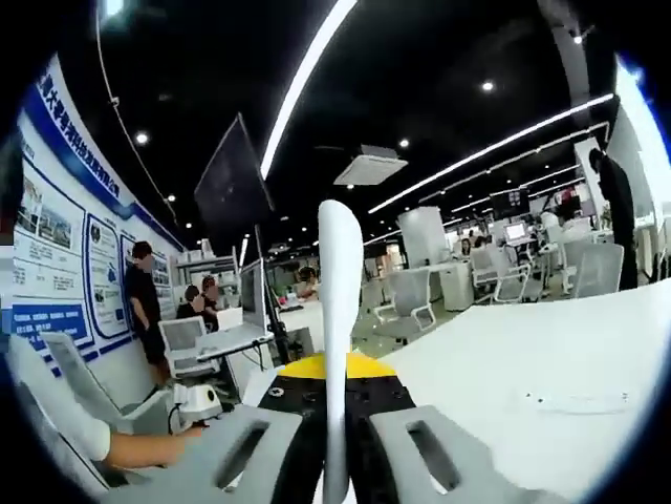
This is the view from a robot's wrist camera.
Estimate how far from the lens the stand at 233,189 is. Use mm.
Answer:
698 millimetres
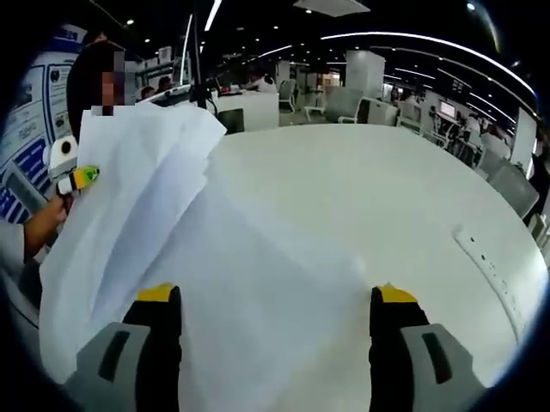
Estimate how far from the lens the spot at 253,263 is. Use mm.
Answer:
141 millimetres
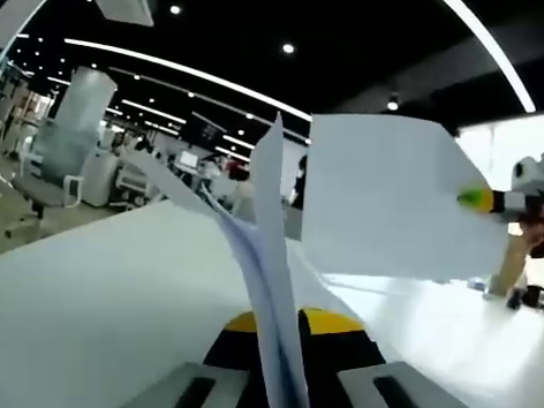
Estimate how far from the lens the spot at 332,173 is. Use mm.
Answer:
298 millimetres
